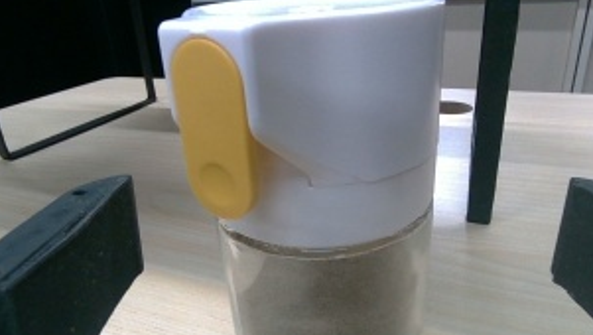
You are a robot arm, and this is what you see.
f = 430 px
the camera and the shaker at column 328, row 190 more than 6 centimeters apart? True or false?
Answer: true
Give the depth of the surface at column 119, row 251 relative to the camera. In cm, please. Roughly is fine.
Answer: around 8 centimeters
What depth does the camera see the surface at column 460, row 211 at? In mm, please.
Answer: around 353 millimeters
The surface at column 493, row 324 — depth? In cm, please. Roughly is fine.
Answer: around 24 centimeters
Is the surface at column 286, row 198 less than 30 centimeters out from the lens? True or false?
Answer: true
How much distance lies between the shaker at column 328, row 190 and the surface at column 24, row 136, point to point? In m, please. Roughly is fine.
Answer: around 0.60 meters
